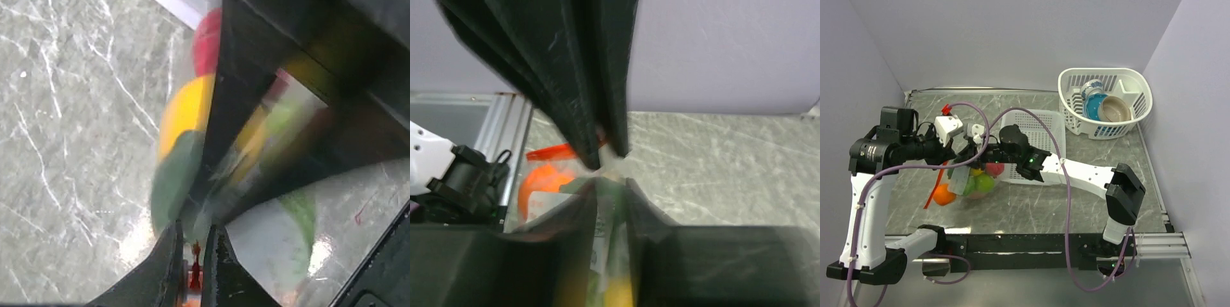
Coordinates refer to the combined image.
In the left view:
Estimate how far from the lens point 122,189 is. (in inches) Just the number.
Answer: 18.8
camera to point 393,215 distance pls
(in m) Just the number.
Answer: 0.440
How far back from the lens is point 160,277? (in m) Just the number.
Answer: 0.094
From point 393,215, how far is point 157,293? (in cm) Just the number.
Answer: 41.4
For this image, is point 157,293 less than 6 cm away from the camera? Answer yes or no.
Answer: No
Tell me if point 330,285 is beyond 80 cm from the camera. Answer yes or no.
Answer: No
